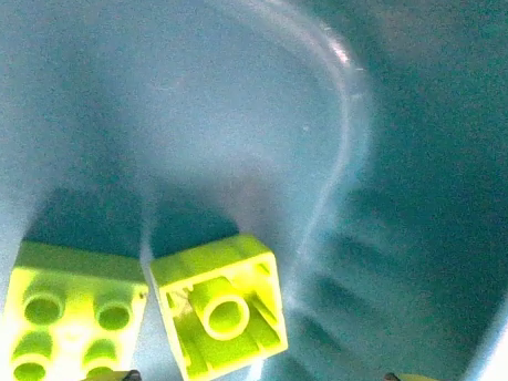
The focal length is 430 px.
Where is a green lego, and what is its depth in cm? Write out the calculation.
Location: (218, 287)
Edges: (206, 245), (241, 366)
Size in the image = sqrt((241 - 206)^2 + (366 - 245)^2) = 126 px
Actual size ≈ 3.6 cm
Distance from the camera = focal length * actual size / size in the image = 430 * 3.6 / 126 = 12.3 cm
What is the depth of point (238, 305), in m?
0.119
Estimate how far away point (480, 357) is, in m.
0.101
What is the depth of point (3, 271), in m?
0.114
